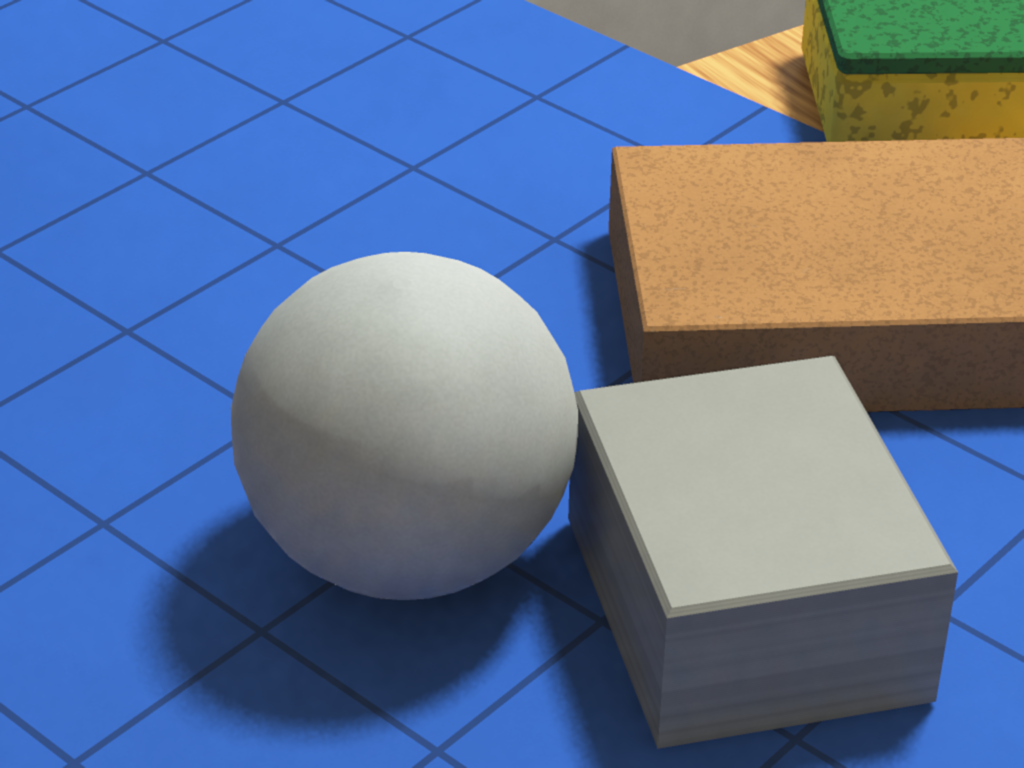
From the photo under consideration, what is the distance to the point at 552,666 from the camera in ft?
1.477

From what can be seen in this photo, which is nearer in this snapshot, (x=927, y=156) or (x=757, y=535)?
(x=757, y=535)

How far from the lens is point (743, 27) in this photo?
3.687 ft

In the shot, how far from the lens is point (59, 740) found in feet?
1.422

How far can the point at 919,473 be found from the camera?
19.56 inches

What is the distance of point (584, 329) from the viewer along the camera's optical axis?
0.536 m

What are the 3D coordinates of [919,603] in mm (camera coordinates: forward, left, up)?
(425, -73, -40)

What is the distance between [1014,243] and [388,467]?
173 mm

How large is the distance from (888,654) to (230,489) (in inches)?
5.63

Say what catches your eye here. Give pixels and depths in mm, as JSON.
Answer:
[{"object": "block", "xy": [757, 551], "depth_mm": 424}]

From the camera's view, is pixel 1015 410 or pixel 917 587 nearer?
pixel 917 587

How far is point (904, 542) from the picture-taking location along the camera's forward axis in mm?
427

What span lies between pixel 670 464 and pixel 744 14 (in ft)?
2.320

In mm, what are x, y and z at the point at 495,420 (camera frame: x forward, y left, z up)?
(426, 3, -7)

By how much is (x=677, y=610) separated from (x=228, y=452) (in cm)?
12.7

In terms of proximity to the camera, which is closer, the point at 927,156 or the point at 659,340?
the point at 659,340

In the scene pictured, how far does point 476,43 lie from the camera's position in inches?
25.15

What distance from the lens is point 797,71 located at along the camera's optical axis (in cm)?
63.2
